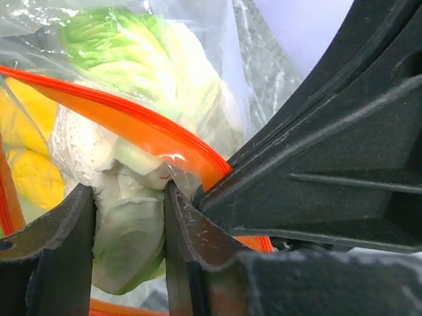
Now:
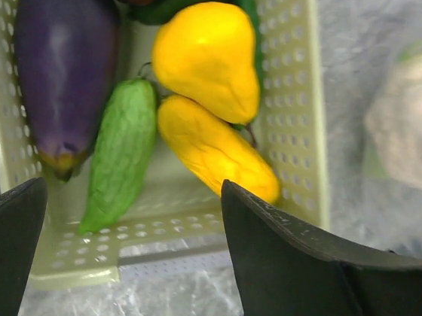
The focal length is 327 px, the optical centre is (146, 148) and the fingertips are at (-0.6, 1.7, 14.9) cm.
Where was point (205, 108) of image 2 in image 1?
[36, 151]
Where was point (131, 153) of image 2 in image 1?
out of view
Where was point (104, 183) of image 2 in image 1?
out of view
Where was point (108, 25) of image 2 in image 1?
out of view
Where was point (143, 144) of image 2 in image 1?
out of view
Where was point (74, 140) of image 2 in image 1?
out of view
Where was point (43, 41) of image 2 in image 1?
out of view
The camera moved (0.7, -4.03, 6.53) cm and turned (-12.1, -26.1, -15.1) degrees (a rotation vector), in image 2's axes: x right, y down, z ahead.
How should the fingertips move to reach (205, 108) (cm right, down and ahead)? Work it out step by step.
Same point in image 1: (36, 151)
Lens distortion: small
Without the rotation = (36, 151) rotated by (12.1, 26.1, 15.1) degrees = (199, 73)
Shift in y = 73 − 108 = -35 px
Pixels from centre = 73 − 148 = -75 px
Depth = (focal length × move down − pixels from centre × move ahead) ÷ shift = (327 × (-4.03) − (-75) × 6.53) ÷ (-35) = (-1317.81 − (-489.75)) ÷ (-35) = -828.06 ÷ (-35) = 23.7 cm
Right of the camera = (x − centre x) × depth ÷ focal length = (205 − 146) × 23.7 ÷ 327 = 4.3 cm
Down from the camera = (y − centre y) × depth ÷ focal length = (108 − 148) × 23.7 ÷ 327 = -2.9 cm
From the fingertips = (right, down, depth) − fingertips = (4.3, -2.9, 23.7) − (-0.6, 1.7, 14.9) = (4.9, -4.6, 8.8) cm
If I closed now, would that point be between the fingertips? no
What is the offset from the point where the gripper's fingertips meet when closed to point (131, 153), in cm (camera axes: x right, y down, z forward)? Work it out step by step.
Same point in image 1: out of view, so can't triangulate
Depth by eye ≈ 24.2 cm
Right of the camera = (x − centre x) × depth ÷ focal length = (131 − 146) × 24.2 ÷ 327 = -1.1 cm
Down from the camera = (y − centre y) × depth ÷ focal length = (153 − 148) × 24.2 ÷ 327 = 0.4 cm
From the fingertips = (right, down, depth) − fingertips = (-1.1, 0.4, 24.2) − (-0.6, 1.7, 14.9) = (-0.5, -1.3, 9.3) cm
If I closed now, would that point be between the fingertips? no
